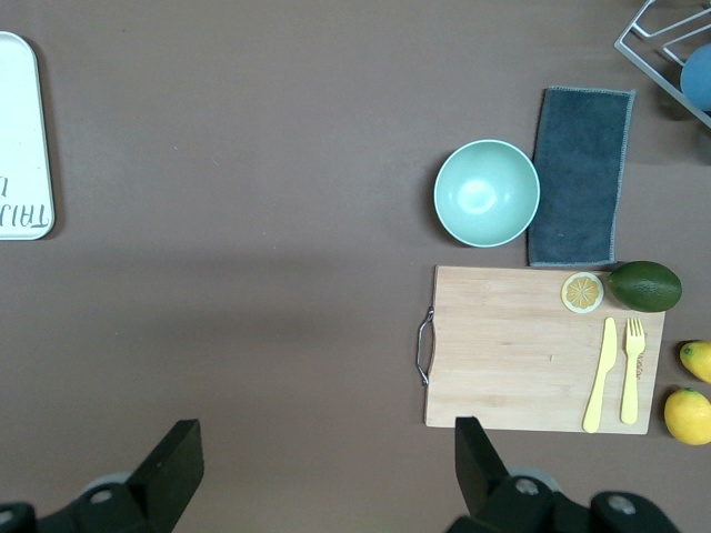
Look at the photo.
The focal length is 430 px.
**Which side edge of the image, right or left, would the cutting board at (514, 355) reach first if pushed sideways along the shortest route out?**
Right

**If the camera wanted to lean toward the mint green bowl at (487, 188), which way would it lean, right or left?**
Right

